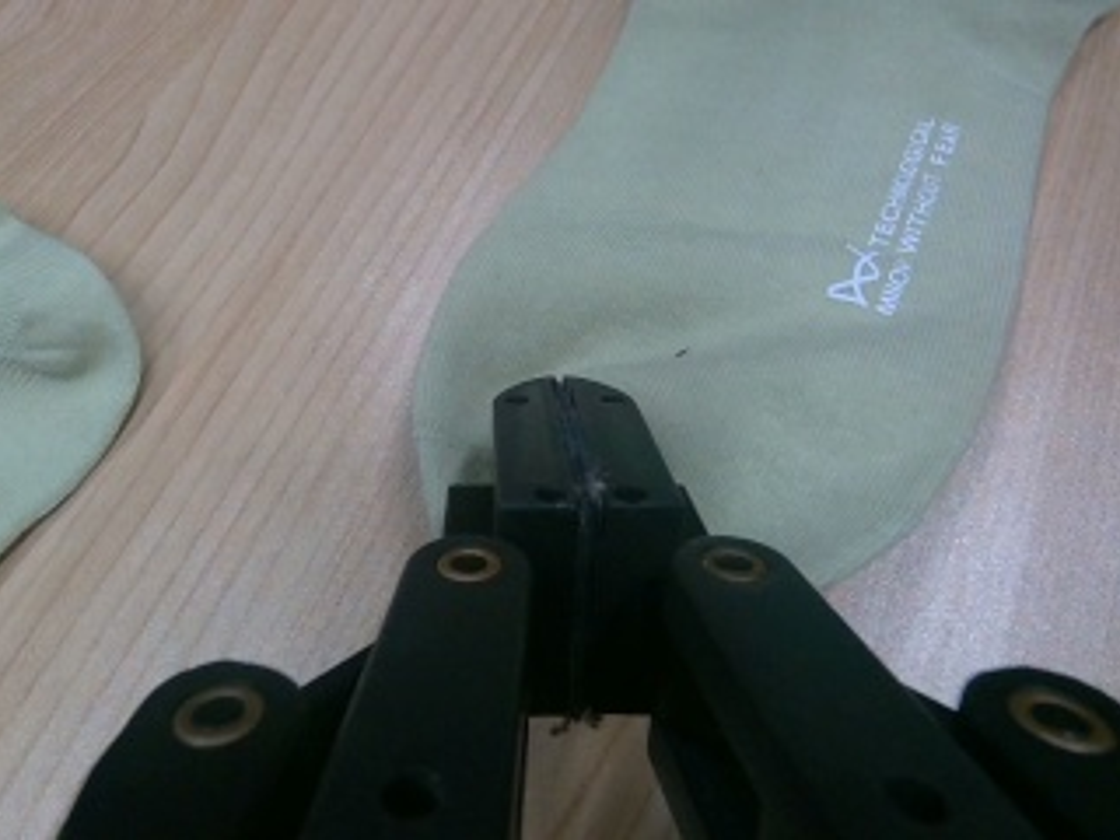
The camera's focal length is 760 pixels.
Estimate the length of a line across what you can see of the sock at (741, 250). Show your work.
True size ≈ 8.1 cm
Edge pixels: (528, 183), (1006, 334)
Size in pixels = √((1006 - 528)² + (334 - 183)²) = 501 px
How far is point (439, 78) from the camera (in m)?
0.156
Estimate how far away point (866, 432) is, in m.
0.105
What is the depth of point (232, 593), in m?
0.114
